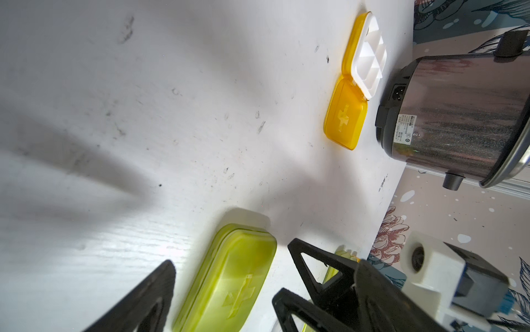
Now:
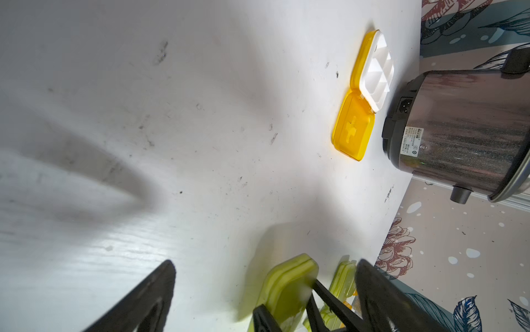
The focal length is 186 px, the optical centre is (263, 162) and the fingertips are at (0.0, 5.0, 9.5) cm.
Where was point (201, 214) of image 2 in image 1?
[185, 208]
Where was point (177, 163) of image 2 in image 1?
[154, 153]
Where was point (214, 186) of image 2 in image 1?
[198, 178]
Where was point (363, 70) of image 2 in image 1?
[354, 55]
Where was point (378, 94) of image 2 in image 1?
[371, 81]
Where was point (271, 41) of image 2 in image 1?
[255, 20]
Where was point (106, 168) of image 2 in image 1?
[70, 160]
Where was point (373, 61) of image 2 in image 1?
[364, 45]
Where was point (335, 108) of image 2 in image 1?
[326, 95]
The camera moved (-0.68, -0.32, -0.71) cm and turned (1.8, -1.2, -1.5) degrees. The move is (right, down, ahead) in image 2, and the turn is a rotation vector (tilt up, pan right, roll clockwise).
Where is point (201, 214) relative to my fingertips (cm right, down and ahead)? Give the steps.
Same point in image 1: (185, 208)
Lens distortion: small
Without the rotation = (185, 208) rotated by (-1.8, 1.2, 1.5) degrees = (188, 212)
Shift in x = 188 − 201 = -13 px
Pixels from centre = 188 − 263 = -75 px
Depth = (focal length × move right − pixels from centre × move ahead) / shift = (186 × (-0.68) − (-75) × (-0.71)) / (-13) = (-126.48 − 53.25) / (-13) = -179.73 / (-13) = 13.8 cm
Right of the camera ≈ -4.6 cm
Down from the camera ≈ 3.6 cm
From the fingertips = (right, down, depth) − fingertips = (-4.6, 3.6, 13.8) − (0.0, 5.0, 9.5) = (-4.6, -1.4, 4.3) cm
Between the fingers? no
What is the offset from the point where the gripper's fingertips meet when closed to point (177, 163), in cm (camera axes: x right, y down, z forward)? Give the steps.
Same point in image 1: (154, 153)
Lens distortion: small
Without the rotation = (154, 153) rotated by (-1.8, 1.2, 1.5) degrees = (159, 156)
Shift in x = 159 − 177 = -18 px
Pixels from centre = 159 − 263 = -104 px
Depth = (focal length × move right − pixels from centre × move ahead) / shift = (186 × (-0.68) − (-104) × (-0.71)) / (-18) = (-126.48 − 73.84) / (-18) = -200.32 / (-18) = 11.1 cm
Right of the camera = (x − centre x) × depth / focal length = (177 − 263) × 11.1 / 186 = -5.1 cm
Down from the camera = (y − centre y) × depth / focal length = (163 − 162) × 11.1 / 186 = 0.1 cm
From the fingertips = (right, down, depth) − fingertips = (-5.1, 0.1, 11.1) − (0.0, 5.0, 9.5) = (-5.1, -4.9, 1.6) cm
Between the fingers? no
